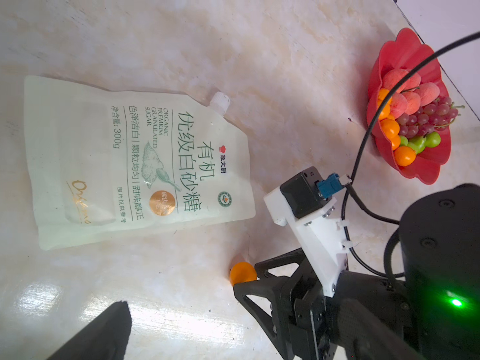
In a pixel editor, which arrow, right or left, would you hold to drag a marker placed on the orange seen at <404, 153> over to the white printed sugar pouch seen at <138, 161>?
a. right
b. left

b

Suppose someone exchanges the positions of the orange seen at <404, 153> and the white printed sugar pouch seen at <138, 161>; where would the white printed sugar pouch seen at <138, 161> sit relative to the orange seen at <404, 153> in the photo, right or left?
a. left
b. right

b

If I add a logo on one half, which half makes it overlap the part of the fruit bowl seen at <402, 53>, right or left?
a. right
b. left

a

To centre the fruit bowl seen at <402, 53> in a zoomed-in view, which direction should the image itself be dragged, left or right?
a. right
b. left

b

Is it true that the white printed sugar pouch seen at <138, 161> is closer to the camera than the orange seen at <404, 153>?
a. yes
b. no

a

